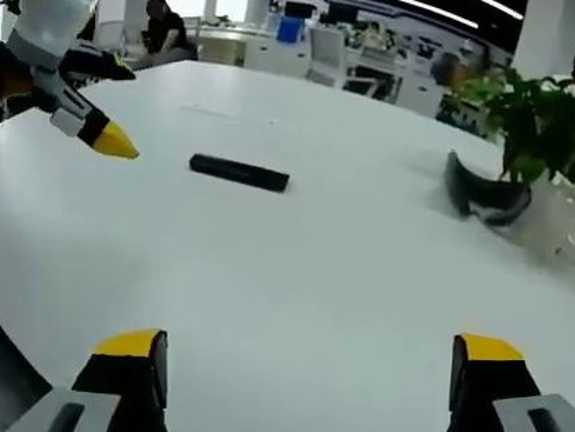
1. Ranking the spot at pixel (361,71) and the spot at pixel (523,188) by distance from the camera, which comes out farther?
The spot at pixel (361,71).
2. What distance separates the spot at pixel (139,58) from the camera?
217 centimeters.
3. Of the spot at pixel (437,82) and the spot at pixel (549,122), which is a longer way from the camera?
The spot at pixel (437,82).
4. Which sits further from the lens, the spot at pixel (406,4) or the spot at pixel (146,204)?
The spot at pixel (406,4).
